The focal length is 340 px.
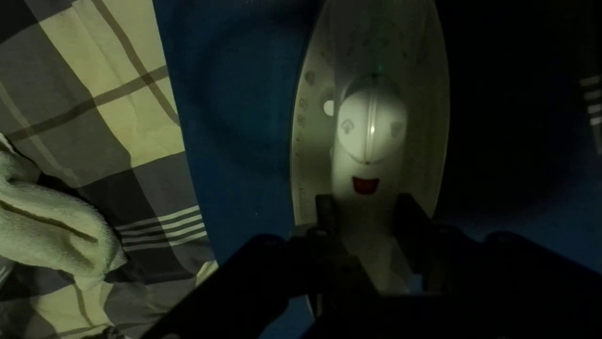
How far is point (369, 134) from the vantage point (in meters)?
0.142

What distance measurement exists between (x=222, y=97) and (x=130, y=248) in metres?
0.257

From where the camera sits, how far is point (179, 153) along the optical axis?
345 millimetres

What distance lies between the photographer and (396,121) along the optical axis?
0.141 metres

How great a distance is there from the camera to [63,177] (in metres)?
0.391

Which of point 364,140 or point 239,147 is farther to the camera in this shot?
point 239,147

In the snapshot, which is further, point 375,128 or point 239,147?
point 239,147

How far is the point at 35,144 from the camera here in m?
0.374

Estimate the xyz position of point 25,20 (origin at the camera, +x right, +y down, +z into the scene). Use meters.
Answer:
(-0.246, -0.133, 0.306)

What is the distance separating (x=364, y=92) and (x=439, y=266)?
71 mm

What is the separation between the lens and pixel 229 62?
271mm

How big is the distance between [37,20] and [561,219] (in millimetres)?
471

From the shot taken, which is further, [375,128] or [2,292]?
[2,292]

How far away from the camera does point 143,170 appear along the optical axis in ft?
1.196

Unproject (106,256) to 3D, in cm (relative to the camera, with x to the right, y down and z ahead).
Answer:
(-24.0, 10.4, 42.3)

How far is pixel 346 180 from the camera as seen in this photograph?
15.4 centimetres

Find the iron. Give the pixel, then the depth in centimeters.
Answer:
(368, 129), 14.1 centimeters

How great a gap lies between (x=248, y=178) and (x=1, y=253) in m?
0.304
